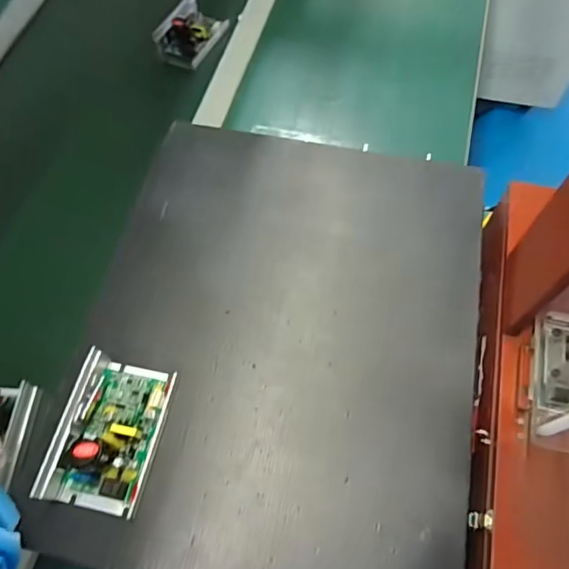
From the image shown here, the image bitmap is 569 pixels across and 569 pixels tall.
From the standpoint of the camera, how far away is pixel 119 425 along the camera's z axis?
424 millimetres

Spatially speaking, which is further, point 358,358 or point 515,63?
point 515,63

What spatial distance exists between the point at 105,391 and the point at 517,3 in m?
1.51

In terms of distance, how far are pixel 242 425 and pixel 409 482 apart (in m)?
0.16

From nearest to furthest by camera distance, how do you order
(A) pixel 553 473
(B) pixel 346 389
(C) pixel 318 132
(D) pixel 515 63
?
(A) pixel 553 473 < (B) pixel 346 389 < (C) pixel 318 132 < (D) pixel 515 63

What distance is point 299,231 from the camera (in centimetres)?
56.6

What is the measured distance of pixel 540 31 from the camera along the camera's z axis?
4.584ft

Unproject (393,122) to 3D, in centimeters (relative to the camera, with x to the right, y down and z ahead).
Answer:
(17.9, -26.5, 79.3)

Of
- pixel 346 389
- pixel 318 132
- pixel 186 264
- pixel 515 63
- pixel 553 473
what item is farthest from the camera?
pixel 515 63

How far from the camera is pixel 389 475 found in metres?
0.42

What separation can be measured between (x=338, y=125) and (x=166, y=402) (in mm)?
548

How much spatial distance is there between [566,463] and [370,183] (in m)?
0.36

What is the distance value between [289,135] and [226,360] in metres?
0.45

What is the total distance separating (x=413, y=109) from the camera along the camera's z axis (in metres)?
0.79

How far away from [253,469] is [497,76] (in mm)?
1557

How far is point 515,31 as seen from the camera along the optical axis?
1419 mm

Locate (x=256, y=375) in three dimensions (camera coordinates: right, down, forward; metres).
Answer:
(-0.028, 0.090, 0.471)

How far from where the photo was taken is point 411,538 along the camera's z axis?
0.40 meters

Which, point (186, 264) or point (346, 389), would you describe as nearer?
point (346, 389)

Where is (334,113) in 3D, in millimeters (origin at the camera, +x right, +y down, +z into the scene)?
(84, -283, 804)

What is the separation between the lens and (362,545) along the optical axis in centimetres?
40.2

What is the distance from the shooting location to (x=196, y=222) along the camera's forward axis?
563 mm
